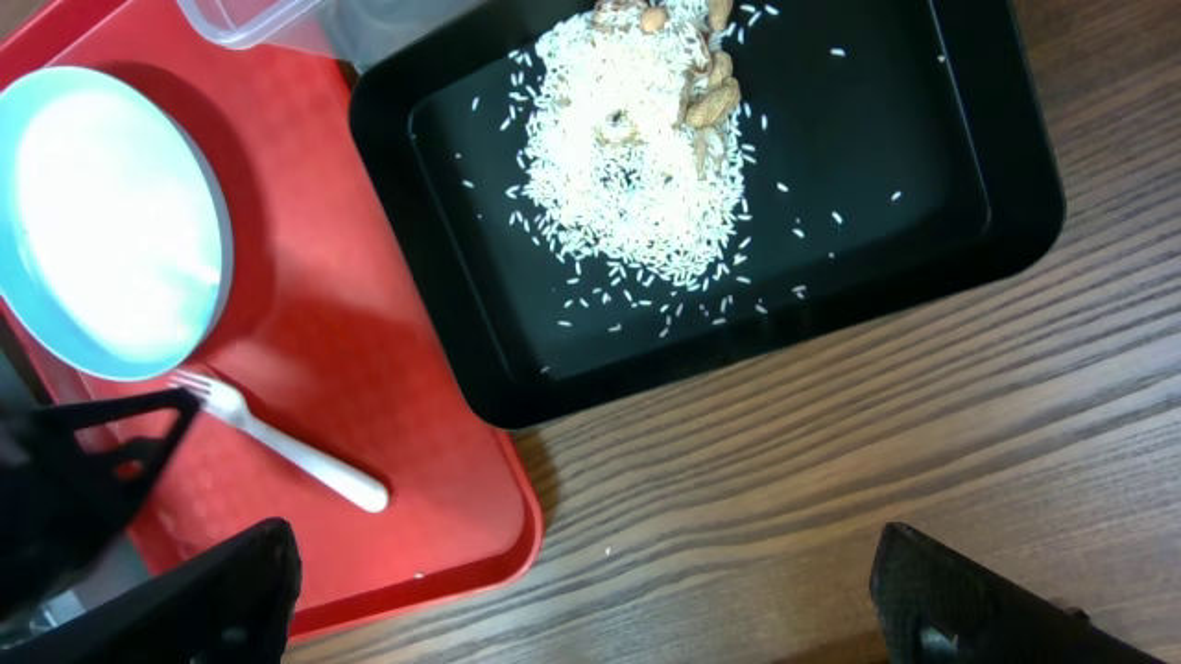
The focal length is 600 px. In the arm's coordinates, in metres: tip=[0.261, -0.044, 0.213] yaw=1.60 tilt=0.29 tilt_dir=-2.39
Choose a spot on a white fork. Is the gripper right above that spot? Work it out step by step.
White fork: at (224, 399)
Where the gripper would land: (672, 311)
Error right in the picture ≈ -0.279 m
Error up in the picture ≈ -0.070 m
Picture right, in the arm's axes = (cos(yaw), sin(yaw)) = (cos(1.60), sin(1.60)) = (-0.029, 1.000)
Picture up, in the arm's axes = (-sin(yaw), cos(yaw)) = (-1.000, -0.029)
Move = error right × picture right + error up × picture up = -0.279 × (-0.029, 1.000) + (-0.070) × (-1.000, -0.029) = (0.078, -0.277) m
New position = tip + move = (0.261, -0.044) + (0.078, -0.277) = (0.339, -0.321) m
Length of the move = √(0.078² + (-0.277)²) = 0.288 m
Lined up (within 0.02 m)? 0.288 ≥ 0.02, so no
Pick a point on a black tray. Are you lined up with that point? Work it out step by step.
Black tray: at (908, 117)
Where the gripper would land: (672, 311)
Error right in the picture ≈ 0.102 m
Error up in the picture ≈ 0.092 m
Picture right, in the arm's axes = (cos(yaw), sin(yaw)) = (cos(1.60), sin(1.60)) = (-0.029, 1.000)
Picture up, in the arm's axes = (-sin(yaw), cos(yaw)) = (-1.000, -0.029)
Move = error right × picture right + error up × picture up = 0.102 × (-0.029, 1.000) + 0.092 × (-1.000, -0.029) = (-0.095, 0.099) m
New position = tip + move = (0.261, -0.044) + (-0.095, 0.099) = (0.166, 0.055) m
Length of the move = √((-0.095)² + 0.099²) = 0.137 m
Lined up (within 0.02 m)? 0.137 ≥ 0.02, so no
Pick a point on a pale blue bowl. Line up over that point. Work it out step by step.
Pale blue bowl: at (93, 146)
Where the gripper would land: (672, 311)
Error right in the picture ≈ -0.349 m
Error up in the picture ≈ 0.086 m
Picture right, in the arm's axes = (cos(yaw), sin(yaw)) = (cos(1.60), sin(1.60)) = (-0.029, 1.000)
Picture up, in the arm's axes = (-sin(yaw), cos(yaw)) = (-1.000, -0.029)
Move = error right × picture right + error up × picture up = -0.349 × (-0.029, 1.000) + 0.086 × (-1.000, -0.029) = (-0.076, -0.351) m
New position = tip + move = (0.261, -0.044) + (-0.076, -0.351) = (0.185, -0.395) m
Length of the move = √((-0.076)² + (-0.351)²) = 0.359 m
Already lined up (within 0.02 m)? 0.359 ≥ 0.02, so no
